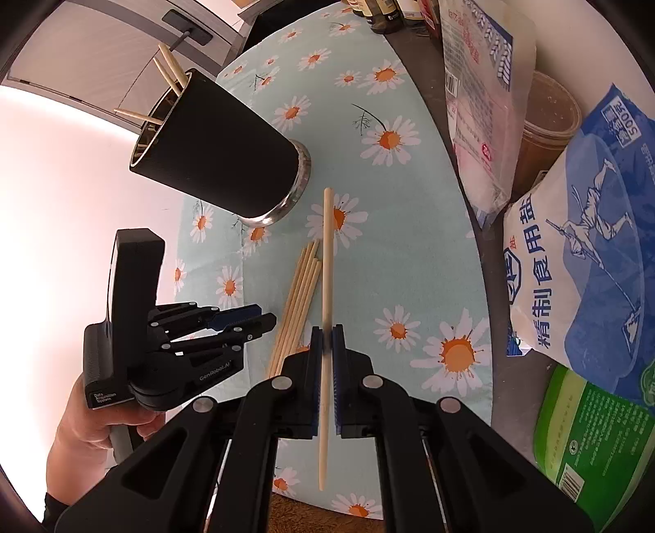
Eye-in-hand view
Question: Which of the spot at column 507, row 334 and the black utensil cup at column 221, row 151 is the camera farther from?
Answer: the black utensil cup at column 221, row 151

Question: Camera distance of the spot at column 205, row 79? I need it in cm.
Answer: about 14 centimeters

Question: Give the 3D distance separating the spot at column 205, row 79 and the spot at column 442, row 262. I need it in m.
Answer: about 0.25 meters

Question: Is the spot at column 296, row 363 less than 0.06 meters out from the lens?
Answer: no

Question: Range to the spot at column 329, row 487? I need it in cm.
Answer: about 19 centimeters

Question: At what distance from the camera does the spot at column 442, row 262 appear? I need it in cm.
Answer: about 18 centimeters

